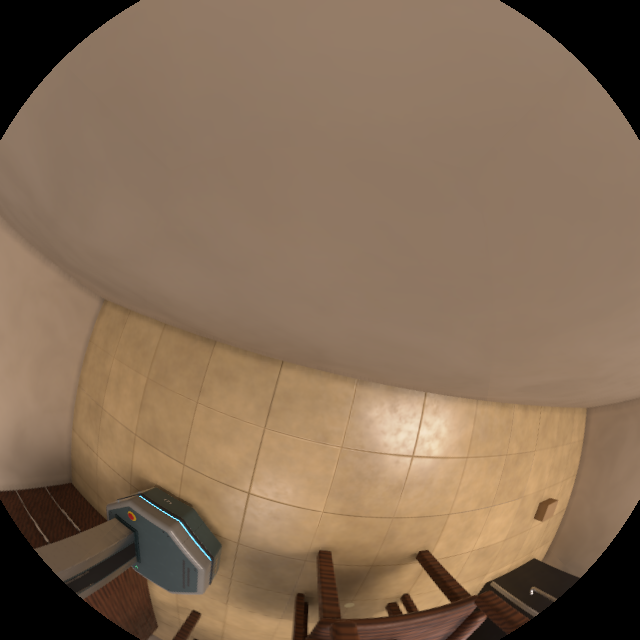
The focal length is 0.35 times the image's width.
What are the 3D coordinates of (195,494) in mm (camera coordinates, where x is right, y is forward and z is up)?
(-578, 682, -810)

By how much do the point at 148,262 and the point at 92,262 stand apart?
0.333 meters

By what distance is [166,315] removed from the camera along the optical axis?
2.312 ft

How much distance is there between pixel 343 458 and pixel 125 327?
134.5 cm

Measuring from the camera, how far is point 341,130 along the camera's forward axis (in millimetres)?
77

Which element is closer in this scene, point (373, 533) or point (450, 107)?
point (450, 107)

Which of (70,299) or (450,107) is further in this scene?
(70,299)

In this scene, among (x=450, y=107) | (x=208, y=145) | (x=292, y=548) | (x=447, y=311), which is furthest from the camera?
(x=292, y=548)

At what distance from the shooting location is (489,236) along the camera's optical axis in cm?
10.6

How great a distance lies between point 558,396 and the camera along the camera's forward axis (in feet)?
1.637

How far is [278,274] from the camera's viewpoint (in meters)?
0.230

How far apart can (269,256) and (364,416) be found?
2.737ft

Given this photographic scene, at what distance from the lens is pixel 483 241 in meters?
0.112

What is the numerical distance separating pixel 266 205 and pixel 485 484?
145.1 cm

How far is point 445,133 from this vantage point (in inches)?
2.44

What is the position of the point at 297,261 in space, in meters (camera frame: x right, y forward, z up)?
(-0.021, 0.198, 0.054)

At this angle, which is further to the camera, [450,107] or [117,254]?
[117,254]

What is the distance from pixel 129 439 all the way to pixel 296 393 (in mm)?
973

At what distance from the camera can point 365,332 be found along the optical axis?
334 mm

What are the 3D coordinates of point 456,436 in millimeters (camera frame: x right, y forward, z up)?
(653, 815, -558)

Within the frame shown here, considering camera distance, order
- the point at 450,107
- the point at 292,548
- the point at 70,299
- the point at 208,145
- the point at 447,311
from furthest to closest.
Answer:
the point at 70,299
the point at 292,548
the point at 447,311
the point at 208,145
the point at 450,107

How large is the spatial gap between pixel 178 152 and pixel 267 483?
1034 mm

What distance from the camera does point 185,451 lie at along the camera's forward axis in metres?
0.754
